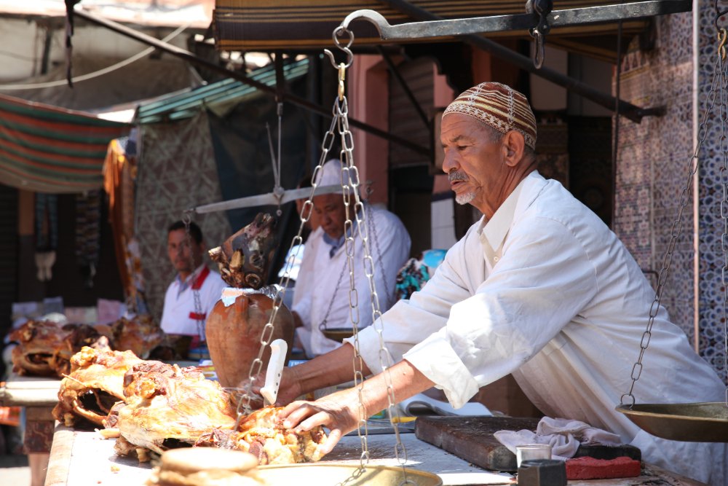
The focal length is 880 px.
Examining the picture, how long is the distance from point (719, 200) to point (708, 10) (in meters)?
0.84

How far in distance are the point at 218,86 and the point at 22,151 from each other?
7.30 ft

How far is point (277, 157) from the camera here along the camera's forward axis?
9031 mm

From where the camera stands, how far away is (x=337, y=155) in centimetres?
847

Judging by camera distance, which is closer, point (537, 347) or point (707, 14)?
point (537, 347)

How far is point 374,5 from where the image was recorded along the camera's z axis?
4086 mm

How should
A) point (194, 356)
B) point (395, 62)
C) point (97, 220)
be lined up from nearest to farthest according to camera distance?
point (194, 356)
point (395, 62)
point (97, 220)

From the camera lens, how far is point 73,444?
2.85 metres

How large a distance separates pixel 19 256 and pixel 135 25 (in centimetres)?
427

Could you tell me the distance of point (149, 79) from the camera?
1021 cm

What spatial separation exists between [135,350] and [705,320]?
10.4 feet

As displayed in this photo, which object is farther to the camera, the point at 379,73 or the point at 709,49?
the point at 379,73

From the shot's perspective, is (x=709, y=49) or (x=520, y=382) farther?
(x=709, y=49)

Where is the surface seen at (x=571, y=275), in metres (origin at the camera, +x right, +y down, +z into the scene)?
(0.60, 0.09, 2.56)

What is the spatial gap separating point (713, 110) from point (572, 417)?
71.7 inches

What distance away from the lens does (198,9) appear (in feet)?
29.9

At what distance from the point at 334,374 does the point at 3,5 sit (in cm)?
759

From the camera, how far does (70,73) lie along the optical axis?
5488 millimetres

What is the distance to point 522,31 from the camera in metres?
4.20

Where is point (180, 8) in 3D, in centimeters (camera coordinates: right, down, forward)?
(-190, -243, 914)

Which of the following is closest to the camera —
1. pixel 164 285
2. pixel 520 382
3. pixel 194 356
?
pixel 520 382

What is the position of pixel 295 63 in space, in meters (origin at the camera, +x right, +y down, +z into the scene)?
(-0.66, -1.74, 8.55)

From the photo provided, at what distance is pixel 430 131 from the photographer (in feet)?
19.5
